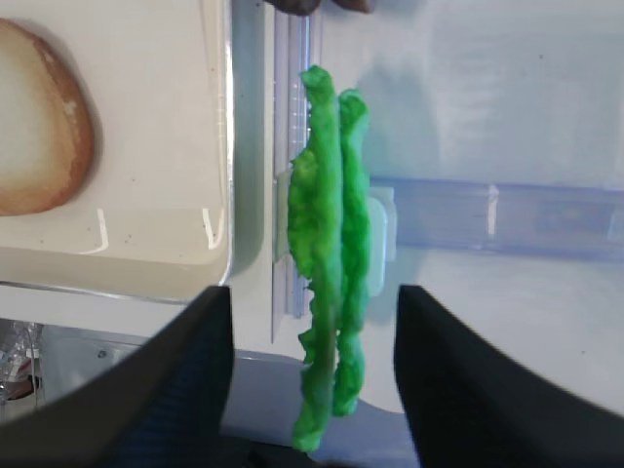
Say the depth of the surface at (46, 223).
The camera is 0.260 m from the surface at (46, 223).
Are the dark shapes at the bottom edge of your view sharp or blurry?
They are blurry and out of focus.
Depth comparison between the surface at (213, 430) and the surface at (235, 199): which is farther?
That's the surface at (235, 199).
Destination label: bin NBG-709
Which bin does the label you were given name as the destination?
The destination is bin NBG-709.
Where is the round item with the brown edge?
In the pale tray
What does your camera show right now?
A bright green, wavy-edged piece that looks like lettuce stands out in the middle, with a pale tray holding a round, brown-edged item on the left and pale surfaces on the right.
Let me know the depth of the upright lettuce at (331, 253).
Somewhere near 0.109 m.
